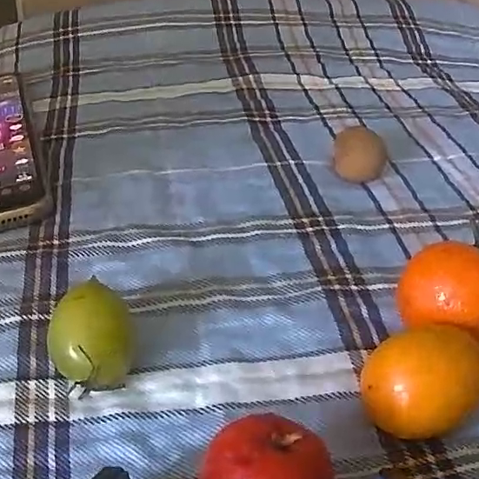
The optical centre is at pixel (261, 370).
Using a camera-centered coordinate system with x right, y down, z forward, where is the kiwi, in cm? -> [4.6, -7.7, 27.2]
